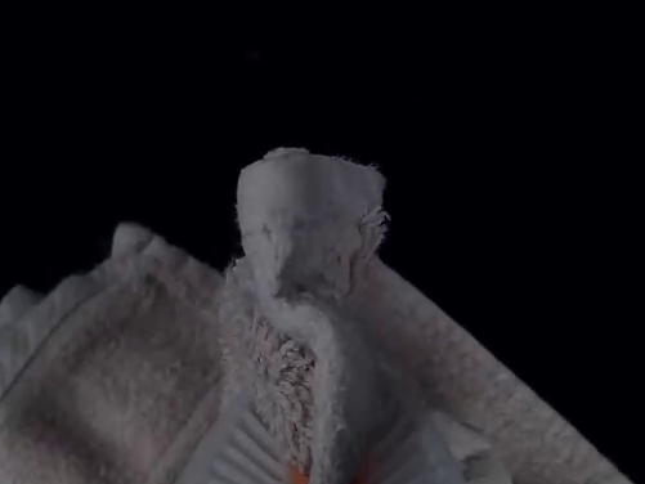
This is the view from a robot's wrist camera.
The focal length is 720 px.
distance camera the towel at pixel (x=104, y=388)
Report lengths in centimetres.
~20cm

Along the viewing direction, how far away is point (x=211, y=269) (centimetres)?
~22cm

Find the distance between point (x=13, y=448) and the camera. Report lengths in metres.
~0.18m

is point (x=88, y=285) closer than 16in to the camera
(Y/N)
Y

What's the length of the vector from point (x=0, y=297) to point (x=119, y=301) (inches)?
~2in

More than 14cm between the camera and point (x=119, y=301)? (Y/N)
Y

